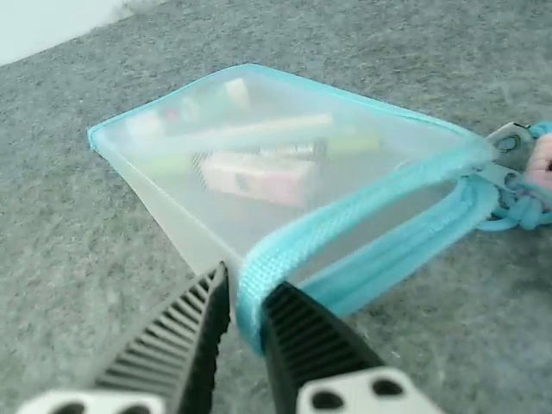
So how far away from us is the pink-and-white block located at (259,177) in this picture? [cm]
~19.6 cm
is pixel (335,32) closer than 50 cm to the camera
Reply YES or NO.
YES
From the camera, how far is pixel (87,88)? [cm]
~29.1 cm
